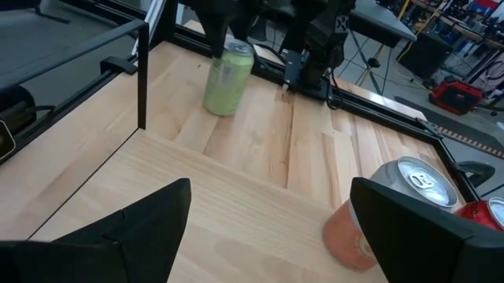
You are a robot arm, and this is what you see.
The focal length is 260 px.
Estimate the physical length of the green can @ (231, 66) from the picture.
roughly 13.1cm

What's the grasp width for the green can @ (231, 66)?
roughly 6.3cm

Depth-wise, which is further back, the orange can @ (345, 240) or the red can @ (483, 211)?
the orange can

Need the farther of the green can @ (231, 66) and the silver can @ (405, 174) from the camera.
the green can

